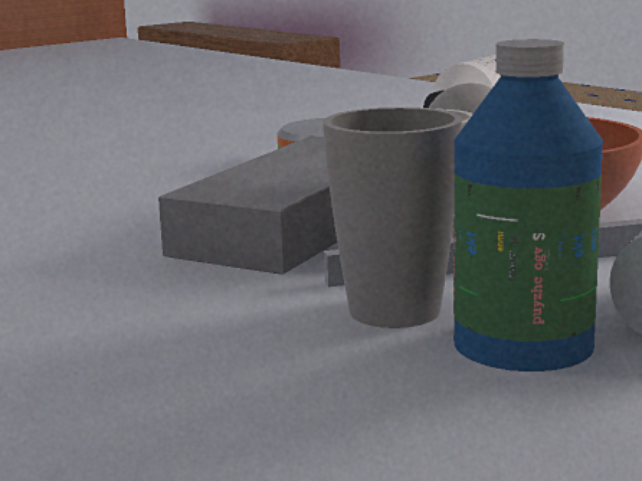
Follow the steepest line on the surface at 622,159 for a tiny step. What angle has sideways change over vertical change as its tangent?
about 8 degrees
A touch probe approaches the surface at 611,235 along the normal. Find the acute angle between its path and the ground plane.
about 1 degree
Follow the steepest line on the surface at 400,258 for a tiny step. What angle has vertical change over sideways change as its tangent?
about 83 degrees
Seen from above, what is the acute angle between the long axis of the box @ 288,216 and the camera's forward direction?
about 29 degrees
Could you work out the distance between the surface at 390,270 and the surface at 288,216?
about 11 cm
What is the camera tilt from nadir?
about 73 degrees
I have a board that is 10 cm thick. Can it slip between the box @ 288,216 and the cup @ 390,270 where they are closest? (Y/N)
N
